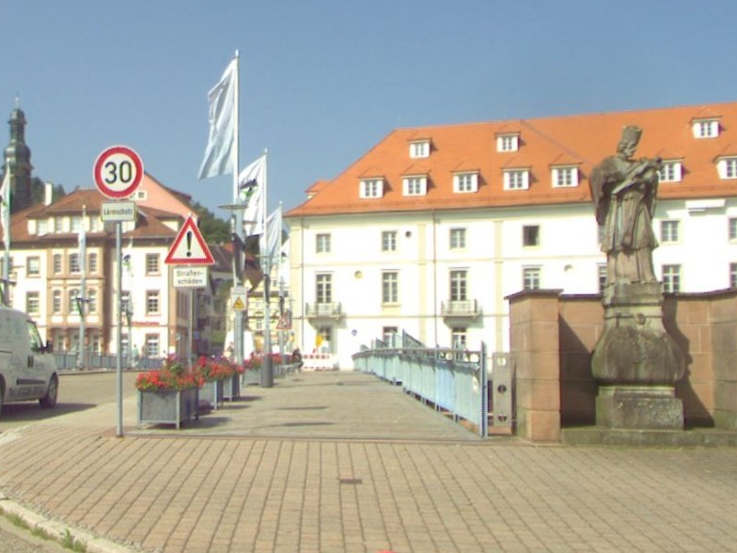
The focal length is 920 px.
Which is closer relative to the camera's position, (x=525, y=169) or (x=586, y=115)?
(x=525, y=169)

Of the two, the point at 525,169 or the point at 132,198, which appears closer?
the point at 132,198

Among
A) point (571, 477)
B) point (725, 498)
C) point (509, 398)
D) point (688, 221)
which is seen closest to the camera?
point (725, 498)

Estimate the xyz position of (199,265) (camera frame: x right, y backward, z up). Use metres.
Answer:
(-2.59, -14.08, 0.17)

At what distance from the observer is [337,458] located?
9321 millimetres

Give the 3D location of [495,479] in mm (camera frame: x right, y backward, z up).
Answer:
(1081, -8556, -1725)

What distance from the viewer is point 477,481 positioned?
8464mm

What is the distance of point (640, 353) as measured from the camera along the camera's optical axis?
10923 mm

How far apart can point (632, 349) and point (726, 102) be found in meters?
63.8

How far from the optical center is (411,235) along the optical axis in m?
64.9

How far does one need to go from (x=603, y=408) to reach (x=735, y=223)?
62.3 m

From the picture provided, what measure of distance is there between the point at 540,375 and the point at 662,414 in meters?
1.29

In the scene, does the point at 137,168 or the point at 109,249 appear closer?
the point at 137,168

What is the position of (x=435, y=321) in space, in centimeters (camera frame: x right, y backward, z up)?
(422, -6401, -286)

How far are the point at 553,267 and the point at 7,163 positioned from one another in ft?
124

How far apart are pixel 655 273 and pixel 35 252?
7120cm

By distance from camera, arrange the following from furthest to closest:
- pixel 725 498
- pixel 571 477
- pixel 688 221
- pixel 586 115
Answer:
pixel 586 115 → pixel 688 221 → pixel 571 477 → pixel 725 498

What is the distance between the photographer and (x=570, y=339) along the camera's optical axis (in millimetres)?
11642

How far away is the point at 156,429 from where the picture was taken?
1118 cm

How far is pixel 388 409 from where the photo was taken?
1594 centimetres

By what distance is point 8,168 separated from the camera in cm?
3638

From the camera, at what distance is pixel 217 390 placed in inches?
601

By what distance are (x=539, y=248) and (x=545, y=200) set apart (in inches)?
117
